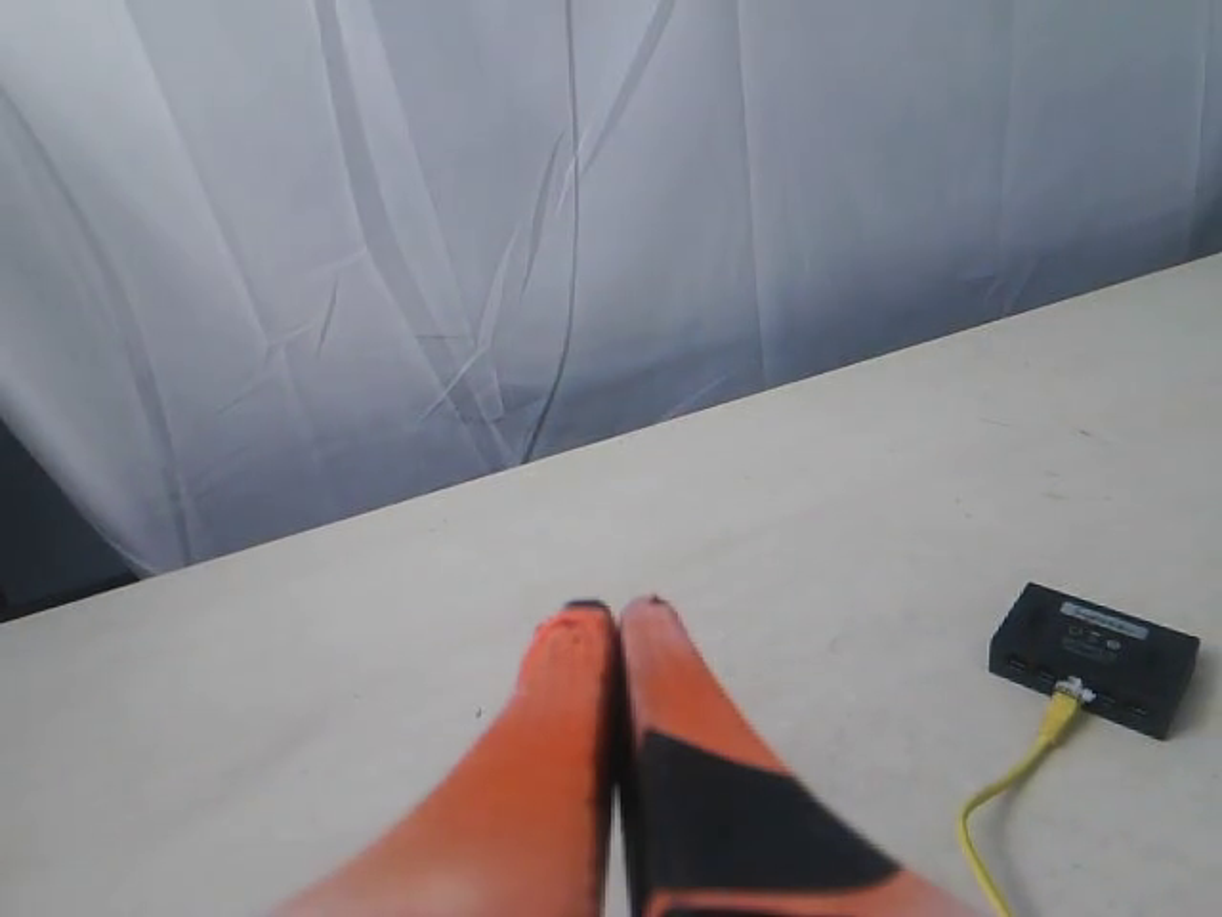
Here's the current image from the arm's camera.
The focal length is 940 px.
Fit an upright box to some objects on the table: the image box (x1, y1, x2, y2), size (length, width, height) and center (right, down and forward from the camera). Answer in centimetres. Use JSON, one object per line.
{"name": "black electronic box", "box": [989, 583, 1199, 739], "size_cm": [8.1, 5.3, 2.6], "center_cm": [24.3, 10.3, 48.4]}

